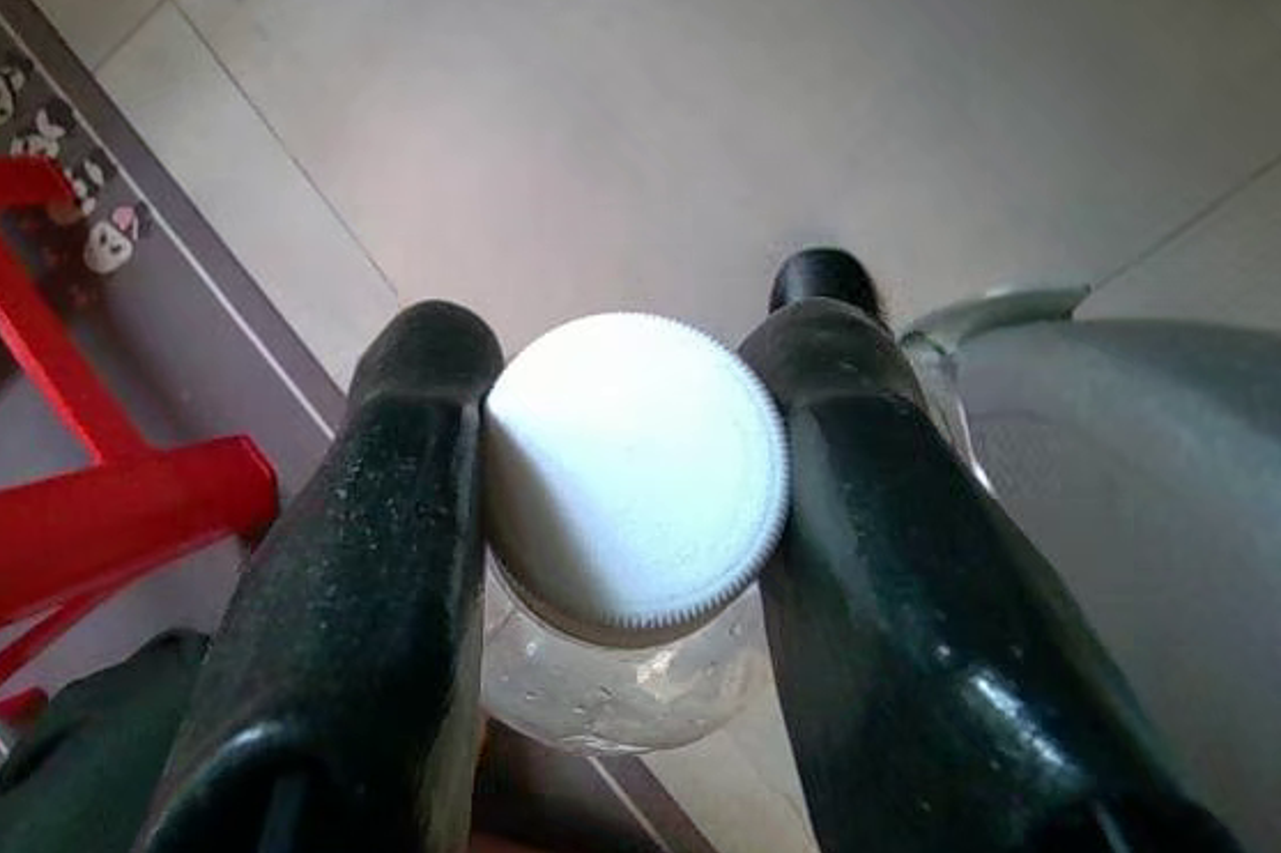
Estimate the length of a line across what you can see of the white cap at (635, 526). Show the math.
Physical size ≈ 2.8 cm
Edge pixels: (635, 316), (635, 644)
Size in the image = 644 - 316 = 328 px
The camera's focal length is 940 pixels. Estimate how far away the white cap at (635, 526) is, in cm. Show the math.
Distance = focal length · physical size / size in the image = 940 · 2.8 / 328 = 8.0 cm
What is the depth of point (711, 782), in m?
0.663
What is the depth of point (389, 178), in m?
0.682
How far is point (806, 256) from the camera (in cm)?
61.8
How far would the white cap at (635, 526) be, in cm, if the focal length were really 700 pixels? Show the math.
Distance = focal length · physical size / size in the image = 700 · 2.8 / 328 = 6.0 cm
